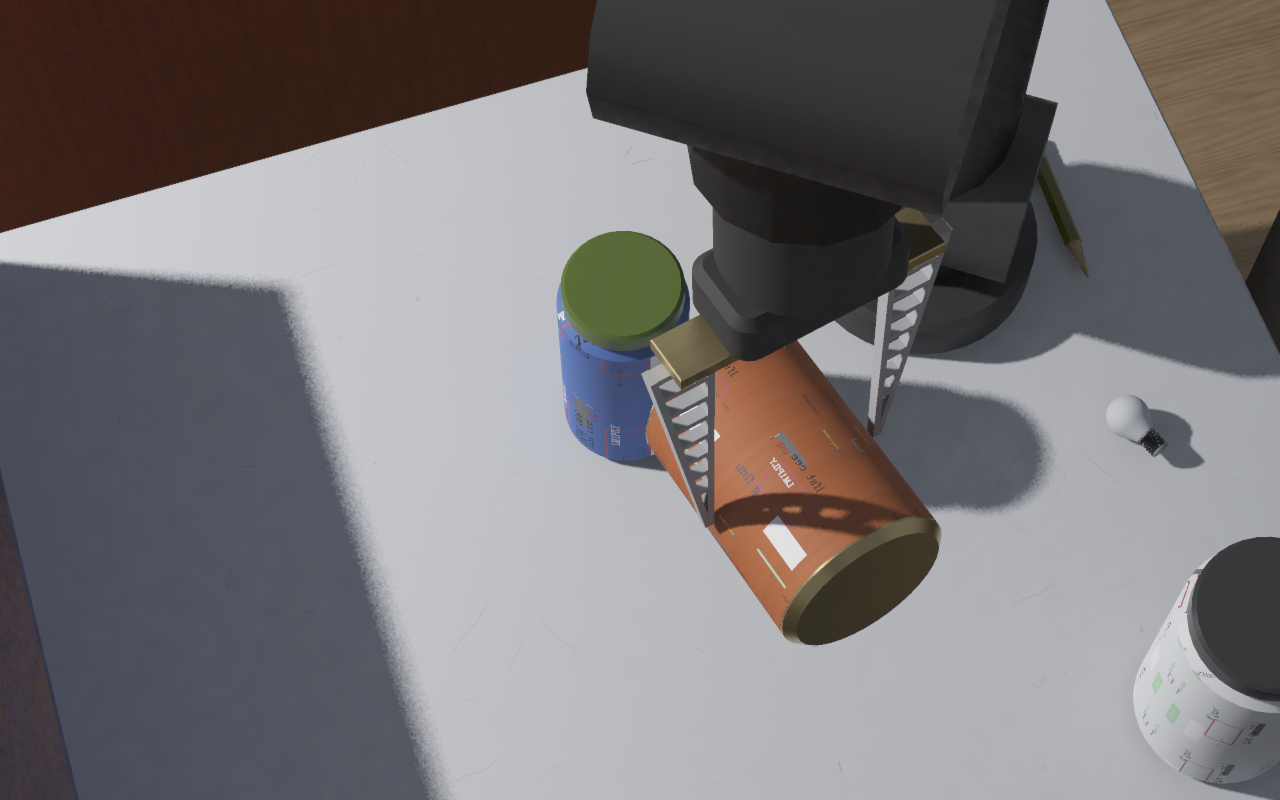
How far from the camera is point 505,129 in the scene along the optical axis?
145.8 cm

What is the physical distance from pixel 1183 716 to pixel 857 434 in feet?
1.18

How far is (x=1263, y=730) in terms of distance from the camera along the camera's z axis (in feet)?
3.93

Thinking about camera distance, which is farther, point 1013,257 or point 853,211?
point 1013,257

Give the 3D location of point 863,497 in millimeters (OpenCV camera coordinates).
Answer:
(85, 37, 930)

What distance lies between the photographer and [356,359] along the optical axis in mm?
1395

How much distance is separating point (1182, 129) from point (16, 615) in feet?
4.41

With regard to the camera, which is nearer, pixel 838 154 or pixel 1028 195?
pixel 838 154

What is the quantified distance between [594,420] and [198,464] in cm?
22.8

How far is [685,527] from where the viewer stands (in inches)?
53.16

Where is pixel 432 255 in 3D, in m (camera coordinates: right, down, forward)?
(-0.120, -0.084, 1.422)

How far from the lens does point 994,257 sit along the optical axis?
4.251ft

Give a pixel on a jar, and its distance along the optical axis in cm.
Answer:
[614, 336], 123.0 cm

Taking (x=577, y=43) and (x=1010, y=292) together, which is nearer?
(x=1010, y=292)

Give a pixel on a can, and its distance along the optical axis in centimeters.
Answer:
(807, 500), 93.1 centimeters

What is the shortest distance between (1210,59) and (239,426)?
4.577 ft

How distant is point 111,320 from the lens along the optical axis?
1.41 metres

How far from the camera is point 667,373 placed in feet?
2.79

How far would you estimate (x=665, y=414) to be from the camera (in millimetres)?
870
